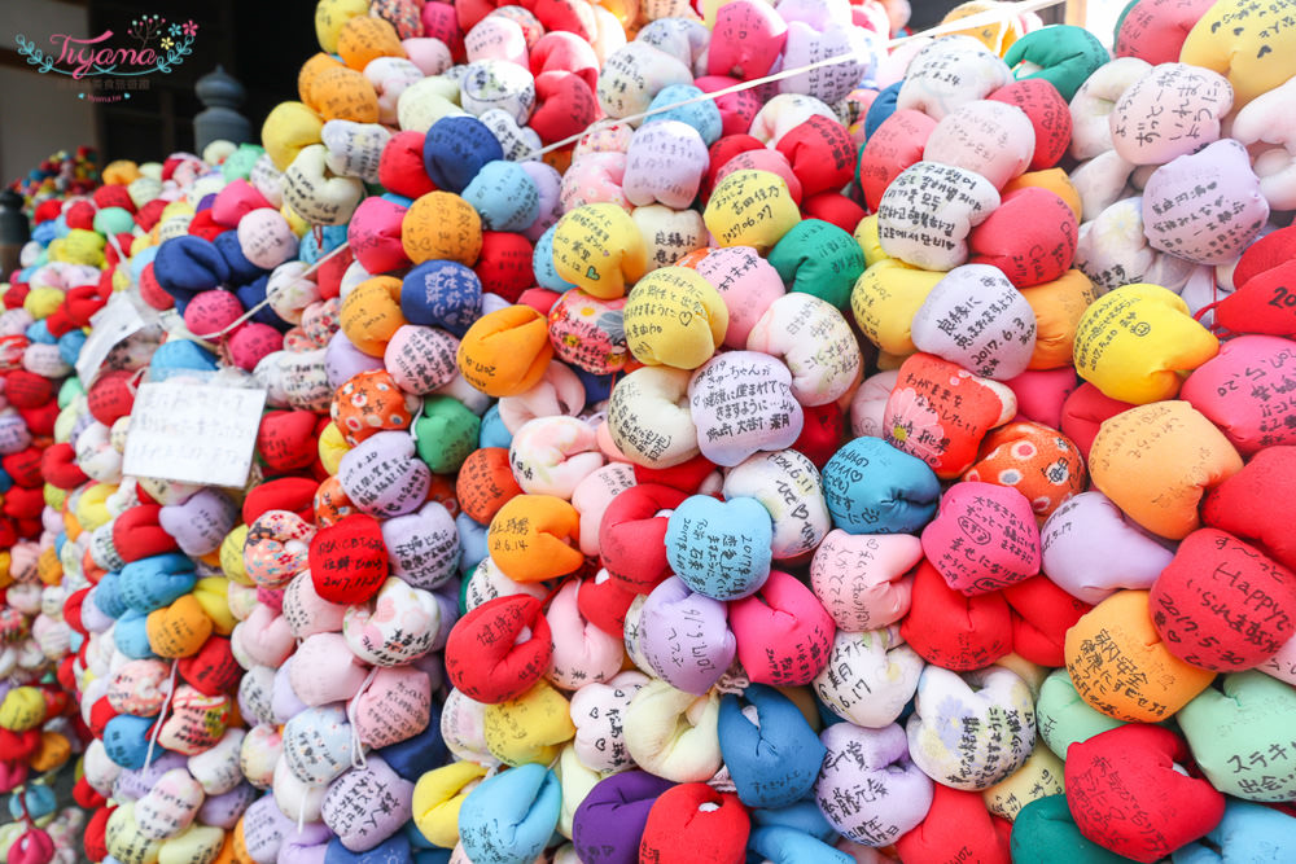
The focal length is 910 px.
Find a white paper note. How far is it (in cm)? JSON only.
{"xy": [193, 433], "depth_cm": 98.3}
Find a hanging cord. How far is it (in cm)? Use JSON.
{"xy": [267, 297], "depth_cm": 102.9}
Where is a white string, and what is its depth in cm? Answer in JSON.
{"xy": [161, 718], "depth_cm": 97.0}
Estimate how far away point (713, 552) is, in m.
0.632
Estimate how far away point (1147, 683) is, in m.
0.566
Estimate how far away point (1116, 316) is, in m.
0.613
